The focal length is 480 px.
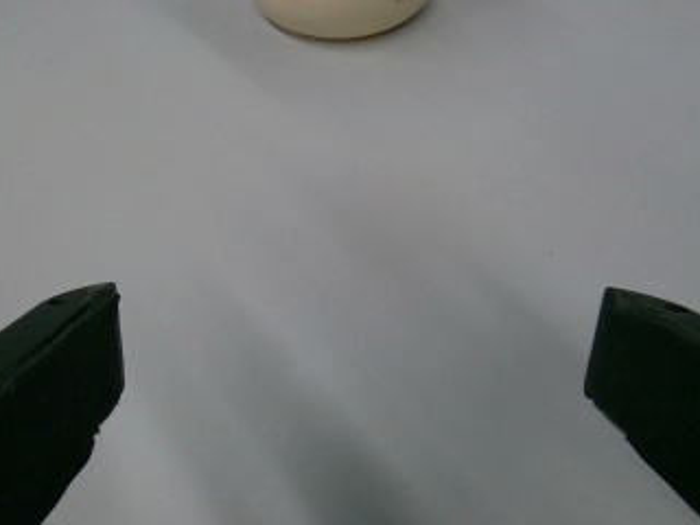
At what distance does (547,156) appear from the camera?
0.662 feet

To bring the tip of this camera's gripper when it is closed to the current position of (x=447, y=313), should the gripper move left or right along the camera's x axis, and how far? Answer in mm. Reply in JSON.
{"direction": "right", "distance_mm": 34}

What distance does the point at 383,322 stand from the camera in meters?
0.162

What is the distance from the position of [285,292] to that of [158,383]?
5.3 centimetres

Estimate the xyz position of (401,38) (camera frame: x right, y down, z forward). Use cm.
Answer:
(2.6, -11.6, 24.8)

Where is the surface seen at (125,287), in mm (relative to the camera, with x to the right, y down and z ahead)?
(-83, 9, 169)

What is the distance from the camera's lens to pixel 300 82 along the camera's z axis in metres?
0.230

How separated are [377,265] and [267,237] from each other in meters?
0.043

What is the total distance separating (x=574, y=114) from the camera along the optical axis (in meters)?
0.216

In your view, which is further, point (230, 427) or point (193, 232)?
point (193, 232)

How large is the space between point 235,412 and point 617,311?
109 mm

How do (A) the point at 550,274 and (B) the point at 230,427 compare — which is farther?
(A) the point at 550,274

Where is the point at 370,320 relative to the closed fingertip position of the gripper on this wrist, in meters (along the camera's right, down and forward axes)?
(0.009, 0.013, 0.050)

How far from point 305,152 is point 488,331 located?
4.15 inches

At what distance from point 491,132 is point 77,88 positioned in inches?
7.98

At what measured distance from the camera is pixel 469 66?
23.5 cm

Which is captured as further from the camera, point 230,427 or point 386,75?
point 386,75

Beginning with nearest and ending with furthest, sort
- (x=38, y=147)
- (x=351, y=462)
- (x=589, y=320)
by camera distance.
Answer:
(x=351, y=462) < (x=589, y=320) < (x=38, y=147)

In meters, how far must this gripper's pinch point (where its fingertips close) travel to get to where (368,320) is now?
0.053

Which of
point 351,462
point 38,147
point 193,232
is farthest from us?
point 38,147

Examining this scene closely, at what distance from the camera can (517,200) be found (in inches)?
7.47

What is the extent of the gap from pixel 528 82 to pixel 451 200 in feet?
0.269

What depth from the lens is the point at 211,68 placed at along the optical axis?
236mm

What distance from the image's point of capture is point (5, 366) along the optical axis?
5.5cm

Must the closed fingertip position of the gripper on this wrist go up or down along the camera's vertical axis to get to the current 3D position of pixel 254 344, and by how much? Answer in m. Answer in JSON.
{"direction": "down", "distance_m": 0.021}

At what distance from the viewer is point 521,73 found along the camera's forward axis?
232 mm

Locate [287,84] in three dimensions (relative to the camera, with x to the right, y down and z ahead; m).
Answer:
(-0.031, -0.087, 0.229)
